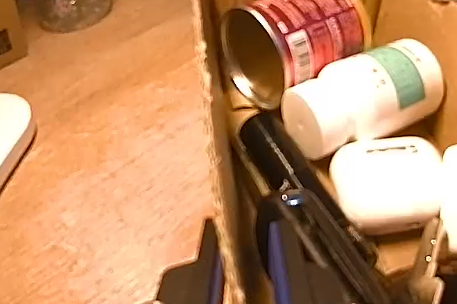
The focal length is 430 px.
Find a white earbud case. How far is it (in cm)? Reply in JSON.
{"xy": [385, 179], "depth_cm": 16.3}
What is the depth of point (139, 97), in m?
0.247
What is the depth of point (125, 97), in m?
0.245
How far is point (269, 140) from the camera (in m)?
0.183
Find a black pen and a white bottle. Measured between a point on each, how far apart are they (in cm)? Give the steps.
Black pen: at (281, 152), depth ~ 17.8 cm
White bottle: at (365, 96), depth ~ 17.8 cm
Difference in the image plane ~ 4.3 cm
Depth difference = 17.8 - 17.8 = 0.0 cm
Total distance = sqrt(difference in the image plane**2 + depth difference**2) = sqrt(4.3**2 + 0.0**2) = 4.3 cm
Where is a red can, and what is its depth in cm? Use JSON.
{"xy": [309, 20], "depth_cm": 19.6}
